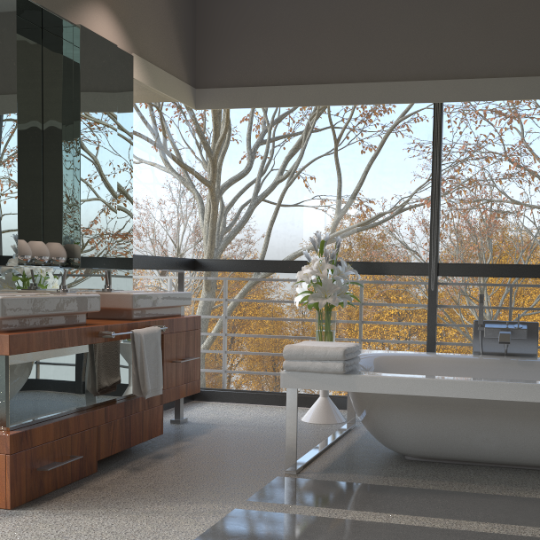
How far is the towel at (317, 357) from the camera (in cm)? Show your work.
Opposite edges: (283, 355), (359, 358)
Actual size ≈ 38.0 cm
Apparent size = √((359 - 283)² + (358 - 355)²) = 76 px
Focal length ≈ 790 px
Distance = focal length · actual size / apparent size = 790 · 38.0 / 76 = 395.0 cm
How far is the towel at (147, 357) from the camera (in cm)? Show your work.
Opposite edges: (146, 327), (150, 397)
Actual size ≈ 36.4 cm
Apparent size = √((150 - 146)² + (397 - 327)²) = 70 px
Distance = focal length · actual size / apparent size = 790 · 36.4 / 70 = 410.8 cm
